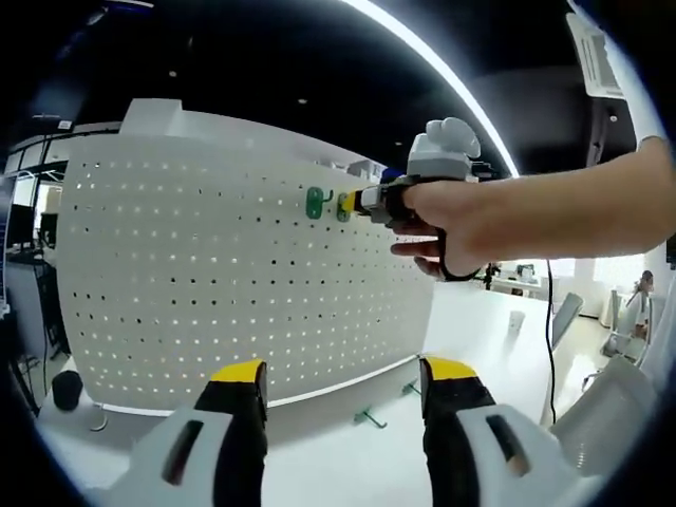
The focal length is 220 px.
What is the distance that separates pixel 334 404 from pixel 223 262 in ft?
0.921

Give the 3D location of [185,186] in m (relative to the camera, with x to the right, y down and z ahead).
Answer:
(-0.176, -0.080, 0.197)

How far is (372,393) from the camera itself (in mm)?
353

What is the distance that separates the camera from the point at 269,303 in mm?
277

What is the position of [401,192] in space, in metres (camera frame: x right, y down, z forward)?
(0.061, -0.066, 0.213)

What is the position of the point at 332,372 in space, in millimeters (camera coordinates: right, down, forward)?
(-16, 199, 353)

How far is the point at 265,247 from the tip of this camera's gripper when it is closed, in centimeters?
18.1

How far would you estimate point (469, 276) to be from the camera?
0.176m

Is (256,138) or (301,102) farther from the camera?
(256,138)

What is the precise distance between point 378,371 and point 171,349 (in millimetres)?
390

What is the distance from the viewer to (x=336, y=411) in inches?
11.65

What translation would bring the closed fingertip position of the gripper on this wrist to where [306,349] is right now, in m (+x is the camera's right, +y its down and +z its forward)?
(-0.050, 0.088, 0.194)

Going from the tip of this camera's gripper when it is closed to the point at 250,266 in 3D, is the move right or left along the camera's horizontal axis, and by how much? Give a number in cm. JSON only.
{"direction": "left", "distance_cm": 10.8}

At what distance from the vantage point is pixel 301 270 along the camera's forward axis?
0.300m

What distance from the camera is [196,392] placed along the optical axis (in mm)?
218

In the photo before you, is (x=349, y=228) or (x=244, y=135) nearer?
(x=349, y=228)

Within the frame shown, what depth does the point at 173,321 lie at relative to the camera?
202 mm

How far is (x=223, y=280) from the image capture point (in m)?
0.238

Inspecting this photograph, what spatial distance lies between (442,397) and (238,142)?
2978mm

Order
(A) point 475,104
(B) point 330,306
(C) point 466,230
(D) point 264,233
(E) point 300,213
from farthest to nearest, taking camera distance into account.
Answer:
(A) point 475,104 > (B) point 330,306 > (E) point 300,213 > (D) point 264,233 > (C) point 466,230

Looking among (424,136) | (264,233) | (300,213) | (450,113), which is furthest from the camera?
(450,113)

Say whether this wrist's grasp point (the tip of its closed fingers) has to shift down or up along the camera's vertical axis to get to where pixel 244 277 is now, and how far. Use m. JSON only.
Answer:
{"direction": "up", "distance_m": 0.027}

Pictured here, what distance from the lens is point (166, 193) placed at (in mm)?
185

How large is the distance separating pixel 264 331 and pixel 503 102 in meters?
3.224

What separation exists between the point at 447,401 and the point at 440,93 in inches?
113.96

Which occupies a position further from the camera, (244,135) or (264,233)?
(244,135)

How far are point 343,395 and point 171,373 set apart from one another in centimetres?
28.2
